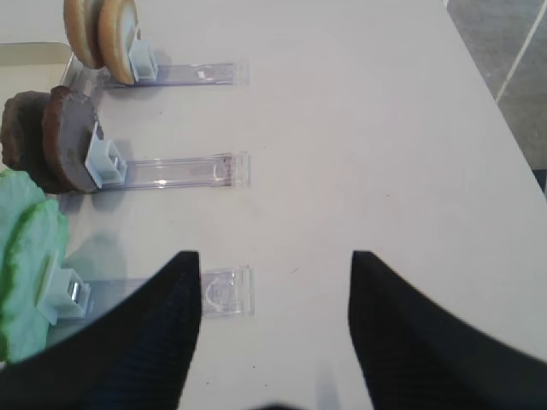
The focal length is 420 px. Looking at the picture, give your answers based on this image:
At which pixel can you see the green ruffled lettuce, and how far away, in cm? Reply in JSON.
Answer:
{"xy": [26, 265], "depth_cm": 25.2}

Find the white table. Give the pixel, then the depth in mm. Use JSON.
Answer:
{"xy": [376, 127], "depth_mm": 439}

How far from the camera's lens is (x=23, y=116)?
0.34 meters

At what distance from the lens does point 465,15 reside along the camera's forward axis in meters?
2.07

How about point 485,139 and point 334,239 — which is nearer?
point 334,239

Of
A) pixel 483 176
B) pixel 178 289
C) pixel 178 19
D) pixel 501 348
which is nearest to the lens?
pixel 501 348

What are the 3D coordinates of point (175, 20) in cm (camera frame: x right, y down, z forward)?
(-13.4, -23.0, 56.2)

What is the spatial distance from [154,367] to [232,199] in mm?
308

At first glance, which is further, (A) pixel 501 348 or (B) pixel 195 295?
(B) pixel 195 295

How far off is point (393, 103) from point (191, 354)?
1.333 feet

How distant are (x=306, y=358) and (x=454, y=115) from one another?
0.983ft

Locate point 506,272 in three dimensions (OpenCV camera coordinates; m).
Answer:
(0.186, 0.065, 0.340)

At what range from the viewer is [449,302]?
326 mm

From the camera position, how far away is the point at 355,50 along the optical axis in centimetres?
51.7

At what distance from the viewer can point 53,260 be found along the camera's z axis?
0.30 m

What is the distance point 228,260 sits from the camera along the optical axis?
0.35 meters

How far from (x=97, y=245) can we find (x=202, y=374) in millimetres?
146

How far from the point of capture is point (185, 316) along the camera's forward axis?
0.339 ft

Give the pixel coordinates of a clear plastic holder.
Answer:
(223, 290)

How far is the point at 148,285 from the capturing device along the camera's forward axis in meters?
0.10
